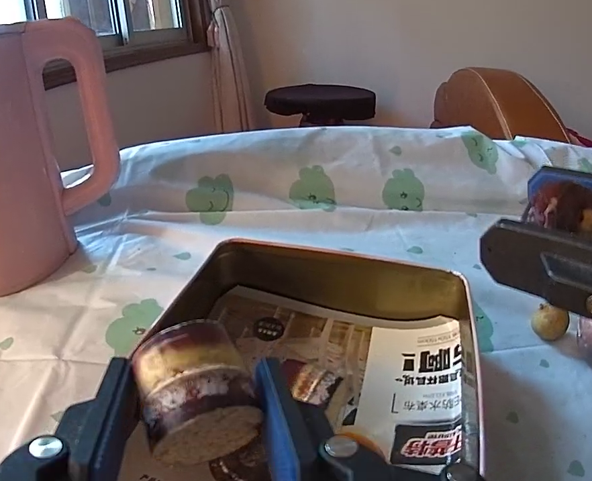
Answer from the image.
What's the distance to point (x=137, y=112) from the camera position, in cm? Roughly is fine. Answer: approx. 157 cm
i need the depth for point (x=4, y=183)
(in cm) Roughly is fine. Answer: approx. 24 cm
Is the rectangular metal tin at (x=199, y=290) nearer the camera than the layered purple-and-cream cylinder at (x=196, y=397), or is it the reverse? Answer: the layered purple-and-cream cylinder
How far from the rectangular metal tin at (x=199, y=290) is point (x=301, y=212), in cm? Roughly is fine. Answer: approx. 16 cm
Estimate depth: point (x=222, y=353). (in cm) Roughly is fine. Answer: approx. 10 cm
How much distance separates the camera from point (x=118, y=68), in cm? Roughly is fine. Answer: approx. 140 cm
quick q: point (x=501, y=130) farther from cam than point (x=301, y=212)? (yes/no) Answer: yes
